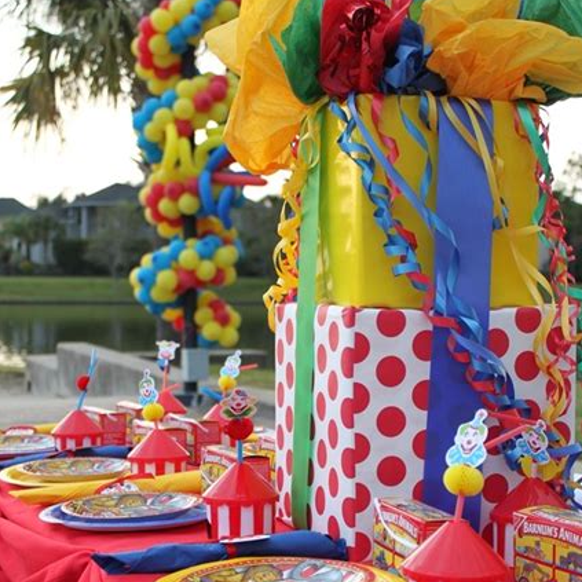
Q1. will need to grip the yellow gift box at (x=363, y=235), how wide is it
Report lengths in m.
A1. around 0.26 meters

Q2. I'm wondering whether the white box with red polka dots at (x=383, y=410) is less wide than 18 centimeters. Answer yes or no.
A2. no

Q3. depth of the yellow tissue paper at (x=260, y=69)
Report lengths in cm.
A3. around 183 centimeters

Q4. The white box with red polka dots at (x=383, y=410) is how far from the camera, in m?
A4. around 1.76 meters

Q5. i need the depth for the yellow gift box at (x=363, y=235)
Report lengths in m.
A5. around 1.77 meters

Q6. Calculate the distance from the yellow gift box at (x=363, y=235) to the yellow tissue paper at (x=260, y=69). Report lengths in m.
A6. around 0.25 meters

